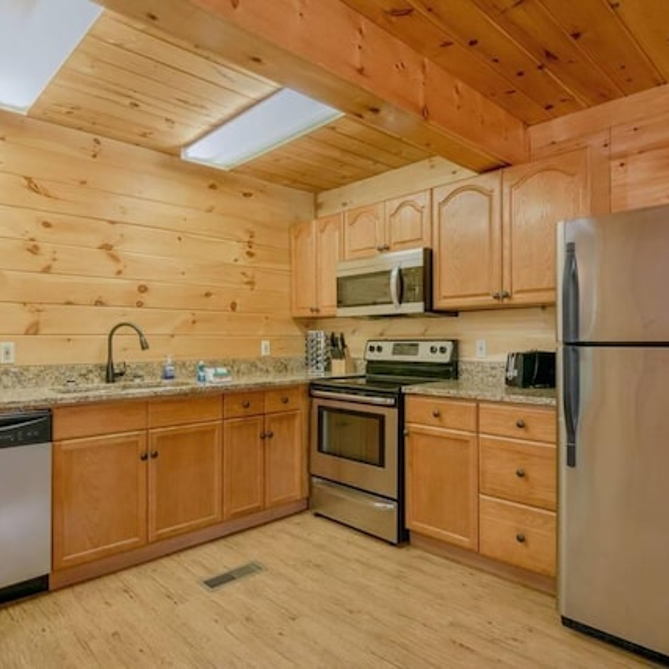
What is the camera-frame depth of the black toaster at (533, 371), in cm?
277.9
